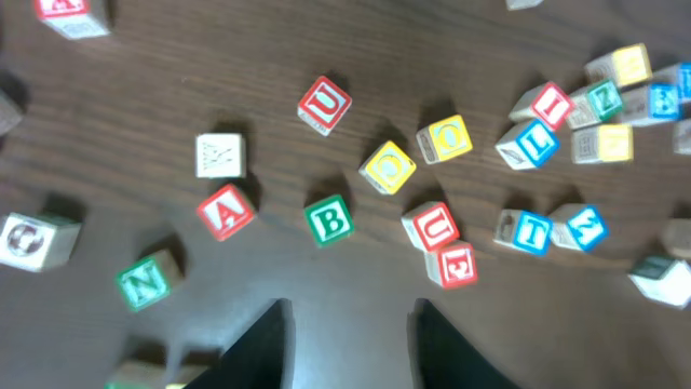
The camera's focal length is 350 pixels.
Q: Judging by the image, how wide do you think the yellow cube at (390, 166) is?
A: approximately 3.4cm
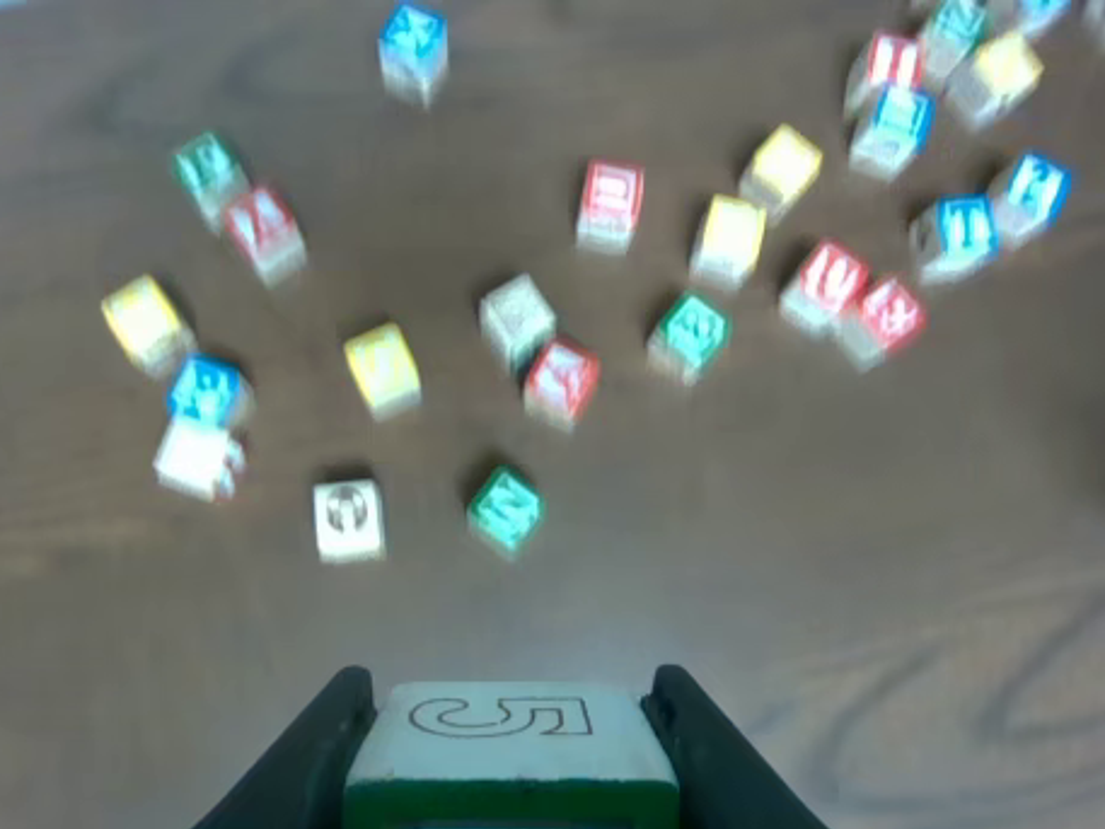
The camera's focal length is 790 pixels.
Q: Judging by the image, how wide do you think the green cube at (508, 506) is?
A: approximately 3.3cm
